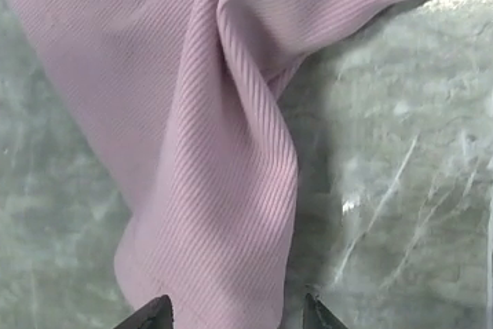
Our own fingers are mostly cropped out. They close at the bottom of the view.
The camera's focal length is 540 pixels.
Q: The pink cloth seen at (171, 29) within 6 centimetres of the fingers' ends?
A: Nope.
